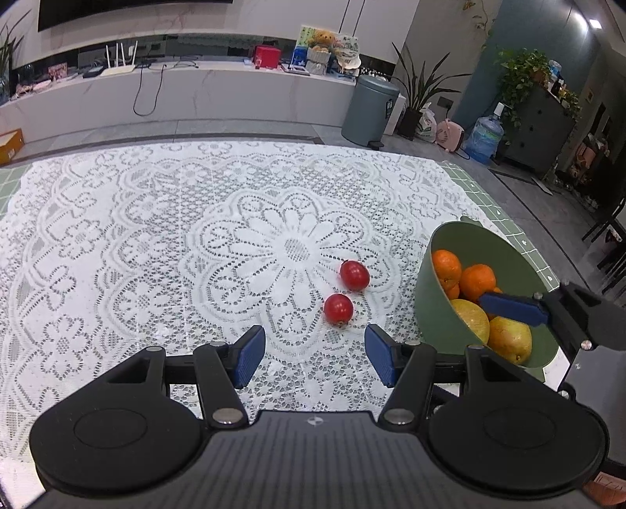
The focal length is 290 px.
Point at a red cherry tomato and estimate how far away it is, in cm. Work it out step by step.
Position in the image: (355, 276)
Opposite edges: (354, 260), (354, 290)
Span in pixels = 290 − 260 = 30 px
Actual span ≈ 3.2 cm
Depth = focal length × actual span ÷ span in pixels = 290 × 3.2 ÷ 30 = 30.9 cm
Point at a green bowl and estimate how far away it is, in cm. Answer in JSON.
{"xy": [474, 244], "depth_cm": 34.2}
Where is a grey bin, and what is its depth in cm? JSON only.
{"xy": [375, 96], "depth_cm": 141.6}
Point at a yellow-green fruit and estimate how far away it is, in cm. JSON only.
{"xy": [470, 313], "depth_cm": 25.6}
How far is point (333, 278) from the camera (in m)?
0.329
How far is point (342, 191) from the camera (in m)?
0.455
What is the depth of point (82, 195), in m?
0.316
